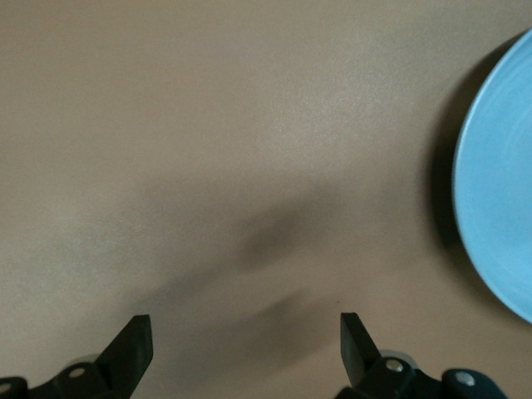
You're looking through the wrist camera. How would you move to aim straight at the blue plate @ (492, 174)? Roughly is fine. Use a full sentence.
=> For the TCP to aim directly at the blue plate @ (492, 174), the required in-plane correction is 148 mm right and 72 mm up.
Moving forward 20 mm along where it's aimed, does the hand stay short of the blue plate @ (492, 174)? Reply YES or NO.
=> YES
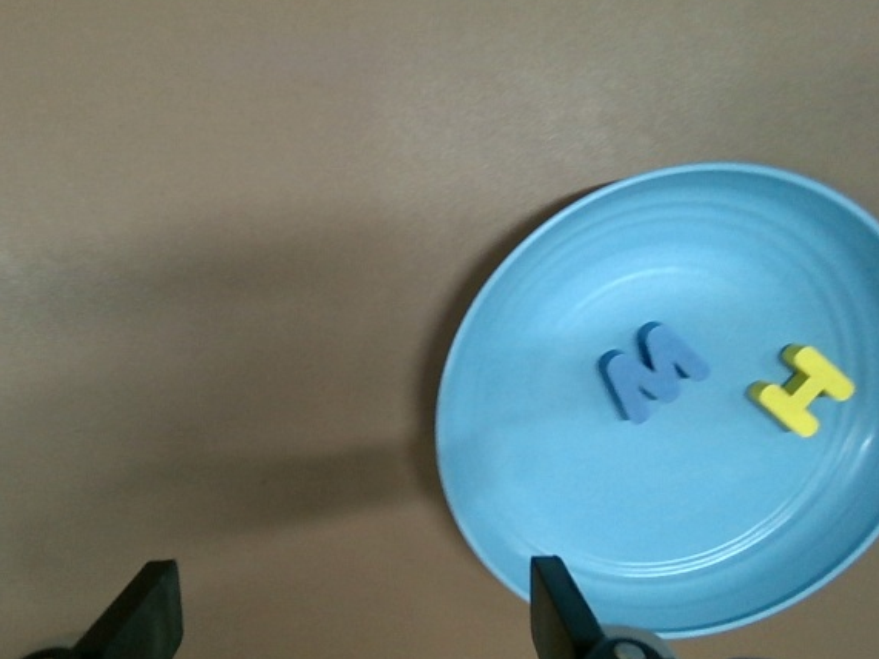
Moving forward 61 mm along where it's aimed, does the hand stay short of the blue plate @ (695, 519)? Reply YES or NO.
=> YES
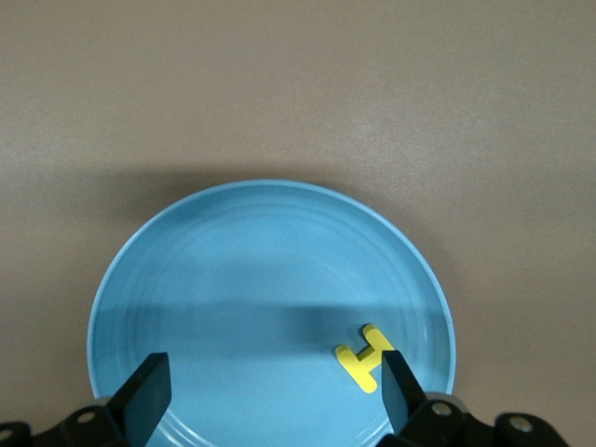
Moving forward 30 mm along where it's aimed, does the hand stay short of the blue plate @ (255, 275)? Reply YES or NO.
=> YES
